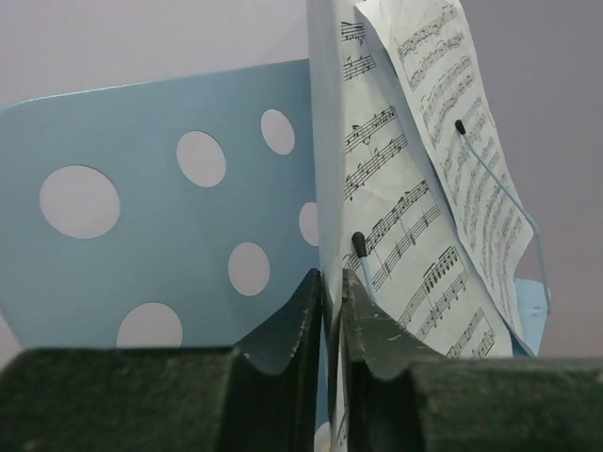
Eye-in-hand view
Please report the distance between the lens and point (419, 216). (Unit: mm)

256

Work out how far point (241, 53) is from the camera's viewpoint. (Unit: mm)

616

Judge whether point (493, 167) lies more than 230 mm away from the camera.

Yes

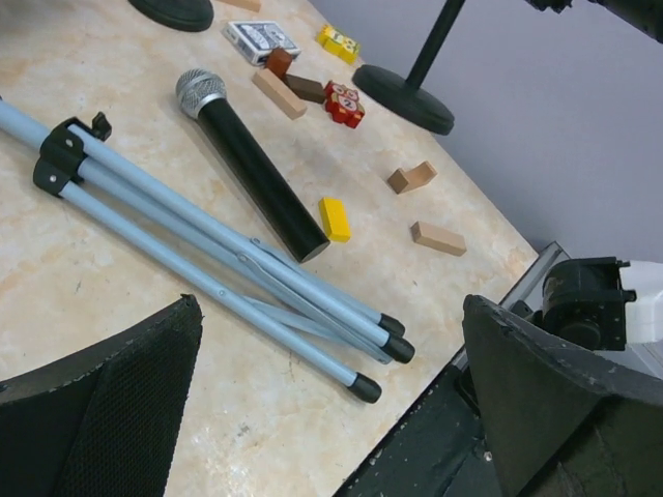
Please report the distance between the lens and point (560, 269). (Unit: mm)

442

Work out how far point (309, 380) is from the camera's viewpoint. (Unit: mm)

372

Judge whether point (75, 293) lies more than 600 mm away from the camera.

No

